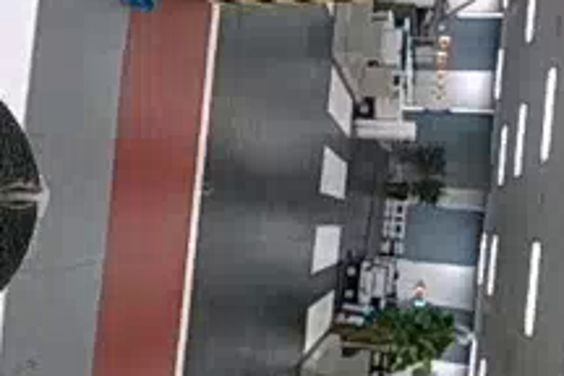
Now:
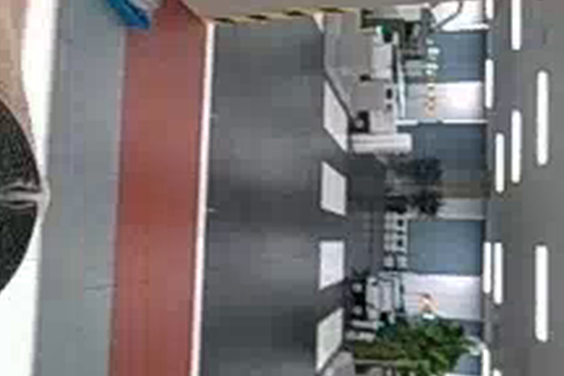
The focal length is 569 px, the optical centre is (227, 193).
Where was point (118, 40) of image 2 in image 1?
[121, 20]
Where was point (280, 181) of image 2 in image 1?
[279, 164]
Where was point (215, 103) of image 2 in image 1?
[217, 84]
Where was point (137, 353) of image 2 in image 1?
[124, 331]
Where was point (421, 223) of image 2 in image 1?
[421, 210]
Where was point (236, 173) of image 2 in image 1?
[234, 156]
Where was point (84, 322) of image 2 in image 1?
[73, 299]
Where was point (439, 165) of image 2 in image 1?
[444, 154]
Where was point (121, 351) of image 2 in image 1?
[108, 328]
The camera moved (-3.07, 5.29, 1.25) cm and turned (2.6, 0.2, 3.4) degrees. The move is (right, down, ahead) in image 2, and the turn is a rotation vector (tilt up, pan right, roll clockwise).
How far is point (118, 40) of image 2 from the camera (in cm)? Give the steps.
Match in image 1: (121, 20)
Lens distortion: small
Corrected for the turn = (121, 20) rotated by (-2.6, -0.2, -3.4) degrees = (111, 54)
Shift in y = 54 - 40 = 14 px
Pixels from centre = 54 - 193 = -139 px
Depth = (focal length × move down - pixels from centre × move ahead) / shift = (569 × 5.29 - (-139) × 1.25) / 14 = (3010.01 - (-173.75)) / 14 = 3183.76 / 14 = 227.4 cm
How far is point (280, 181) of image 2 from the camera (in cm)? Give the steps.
Match in image 1: (279, 164)
Lens distortion: small
Corrected for the turn = (279, 164) rotated by (-2.6, -0.2, -3.4) degrees = (276, 187)
Shift in y = 187 - 181 = 6 px, too small to triangulate
Depth ≈ 482.3 cm
